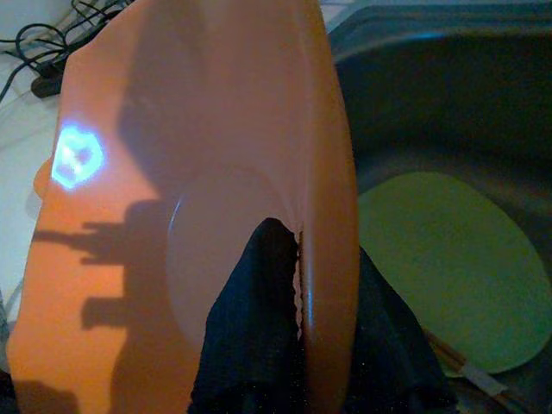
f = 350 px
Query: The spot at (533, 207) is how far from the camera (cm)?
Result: 35.6 centimetres from the camera.
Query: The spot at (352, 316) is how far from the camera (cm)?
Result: 6.2 centimetres from the camera.
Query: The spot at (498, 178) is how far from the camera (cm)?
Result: 37.7 centimetres from the camera.
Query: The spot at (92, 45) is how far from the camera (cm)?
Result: 17.5 centimetres from the camera.
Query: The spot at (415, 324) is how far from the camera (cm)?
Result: 6.3 centimetres from the camera.
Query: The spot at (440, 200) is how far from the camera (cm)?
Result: 39.5 centimetres from the camera.
